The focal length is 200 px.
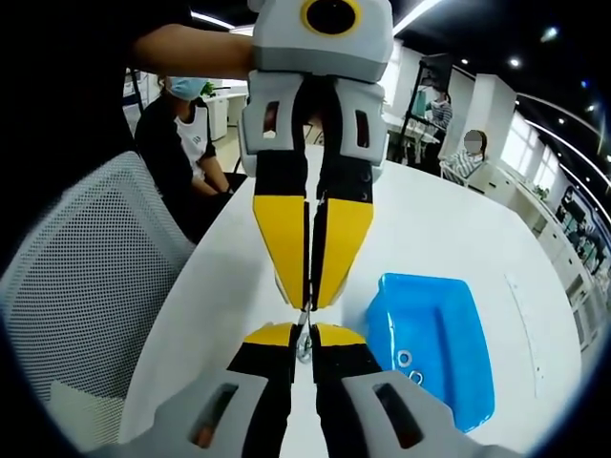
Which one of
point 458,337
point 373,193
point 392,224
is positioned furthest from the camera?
point 373,193

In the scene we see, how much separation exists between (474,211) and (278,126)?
0.64m

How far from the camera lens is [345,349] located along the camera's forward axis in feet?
0.25

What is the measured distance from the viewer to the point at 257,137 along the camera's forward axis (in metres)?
0.08

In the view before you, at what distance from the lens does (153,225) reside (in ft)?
0.61

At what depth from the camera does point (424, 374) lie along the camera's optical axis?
0.472ft

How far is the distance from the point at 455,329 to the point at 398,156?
7.399 ft

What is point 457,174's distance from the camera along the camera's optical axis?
142.1 centimetres

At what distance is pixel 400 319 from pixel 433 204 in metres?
0.35

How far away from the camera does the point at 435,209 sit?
1.336ft

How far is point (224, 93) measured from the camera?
120.09 inches

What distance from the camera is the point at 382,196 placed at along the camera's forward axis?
1.339ft

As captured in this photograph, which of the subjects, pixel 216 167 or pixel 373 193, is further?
pixel 216 167

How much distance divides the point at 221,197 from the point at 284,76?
64.2cm

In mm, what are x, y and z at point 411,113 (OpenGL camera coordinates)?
(923, 1059, -1367)

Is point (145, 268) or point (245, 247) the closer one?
point (145, 268)

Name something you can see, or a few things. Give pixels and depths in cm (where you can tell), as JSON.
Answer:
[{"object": "container", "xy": [435, 335], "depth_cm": 17.9}, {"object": "metal tweezers", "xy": [303, 344]}]

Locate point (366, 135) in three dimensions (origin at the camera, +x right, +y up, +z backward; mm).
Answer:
(30, 50, -91)
